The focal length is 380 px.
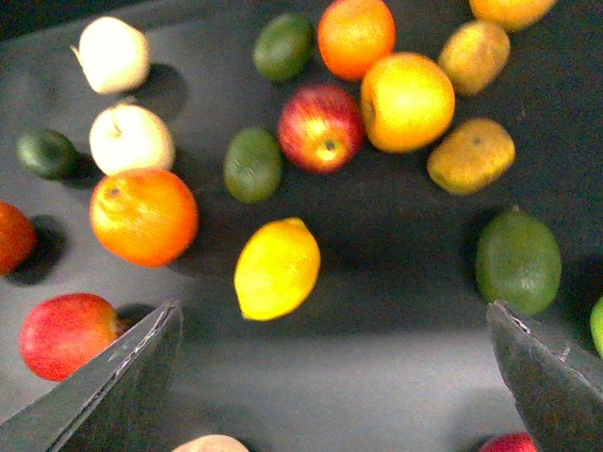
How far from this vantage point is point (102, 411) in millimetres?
66

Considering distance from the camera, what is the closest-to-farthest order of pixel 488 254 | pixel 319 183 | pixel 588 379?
pixel 588 379
pixel 488 254
pixel 319 183

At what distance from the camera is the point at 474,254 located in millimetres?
323

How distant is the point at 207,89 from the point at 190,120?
0.048 m

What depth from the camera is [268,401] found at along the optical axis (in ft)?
1.066

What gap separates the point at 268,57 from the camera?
0.409m

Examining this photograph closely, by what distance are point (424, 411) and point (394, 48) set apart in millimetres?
367

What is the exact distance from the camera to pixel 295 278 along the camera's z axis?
0.986 ft

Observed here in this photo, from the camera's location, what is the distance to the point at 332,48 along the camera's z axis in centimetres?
37.5

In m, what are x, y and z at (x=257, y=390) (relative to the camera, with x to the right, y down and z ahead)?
(-0.039, 0.141, 0.330)

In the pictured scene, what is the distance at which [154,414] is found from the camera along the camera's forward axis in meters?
0.086

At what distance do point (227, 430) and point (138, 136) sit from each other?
0.303 m

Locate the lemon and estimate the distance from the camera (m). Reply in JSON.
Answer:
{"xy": [277, 267], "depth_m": 0.299}

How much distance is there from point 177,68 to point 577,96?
0.461 metres

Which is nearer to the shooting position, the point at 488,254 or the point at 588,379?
the point at 588,379

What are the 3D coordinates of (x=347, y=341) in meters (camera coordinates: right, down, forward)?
(0.039, 0.096, 0.324)

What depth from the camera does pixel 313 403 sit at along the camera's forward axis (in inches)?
12.43

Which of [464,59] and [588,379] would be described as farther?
[464,59]
